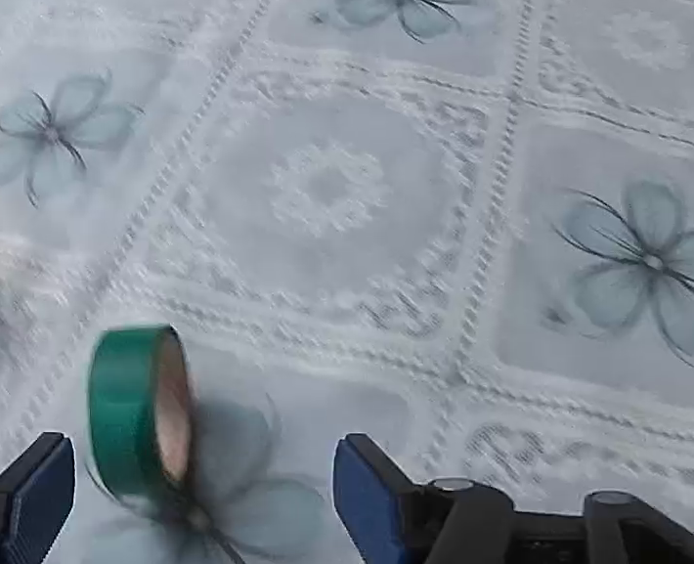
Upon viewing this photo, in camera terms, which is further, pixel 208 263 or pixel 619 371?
pixel 208 263

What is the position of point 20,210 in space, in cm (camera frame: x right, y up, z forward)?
(-13.2, 3.0, 27.5)

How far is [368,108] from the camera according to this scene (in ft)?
0.989

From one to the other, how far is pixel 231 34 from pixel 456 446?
22.0cm

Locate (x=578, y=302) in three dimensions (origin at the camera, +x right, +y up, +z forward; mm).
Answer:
(82, -7, 248)

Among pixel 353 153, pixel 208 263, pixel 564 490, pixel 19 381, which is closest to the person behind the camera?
pixel 564 490

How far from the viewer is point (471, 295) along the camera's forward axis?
251mm

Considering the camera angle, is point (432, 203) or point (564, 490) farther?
point (432, 203)

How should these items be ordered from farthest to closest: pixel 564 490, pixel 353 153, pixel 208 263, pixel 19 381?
1. pixel 353 153
2. pixel 208 263
3. pixel 19 381
4. pixel 564 490

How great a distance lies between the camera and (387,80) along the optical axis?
0.311 metres

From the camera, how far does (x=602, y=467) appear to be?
0.216 metres

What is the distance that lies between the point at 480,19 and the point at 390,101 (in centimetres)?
7.6

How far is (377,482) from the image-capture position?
110 millimetres

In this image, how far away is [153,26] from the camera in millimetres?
338

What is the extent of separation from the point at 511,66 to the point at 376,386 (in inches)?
6.59

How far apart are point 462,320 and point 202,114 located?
142 mm

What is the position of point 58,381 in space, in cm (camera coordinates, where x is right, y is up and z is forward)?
(-9.7, -3.4, 23.3)

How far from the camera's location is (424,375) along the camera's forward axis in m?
0.234

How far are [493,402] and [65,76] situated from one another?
0.243 meters

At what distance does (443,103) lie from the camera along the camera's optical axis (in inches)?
11.91

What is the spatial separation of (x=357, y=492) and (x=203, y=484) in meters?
0.110

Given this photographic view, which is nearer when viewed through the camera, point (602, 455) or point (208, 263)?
point (602, 455)

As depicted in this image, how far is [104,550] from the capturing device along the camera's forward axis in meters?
0.201
